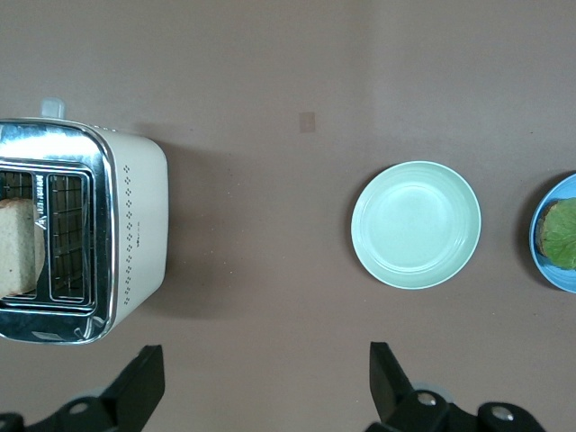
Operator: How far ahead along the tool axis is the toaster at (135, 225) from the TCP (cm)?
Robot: 25.4 cm.
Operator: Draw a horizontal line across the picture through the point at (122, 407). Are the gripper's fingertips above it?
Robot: Yes.
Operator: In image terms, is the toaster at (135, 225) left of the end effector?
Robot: Yes.
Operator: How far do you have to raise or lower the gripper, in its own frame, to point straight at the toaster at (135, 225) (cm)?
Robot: 3.3 cm up.
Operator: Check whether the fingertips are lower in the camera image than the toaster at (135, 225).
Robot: Yes.
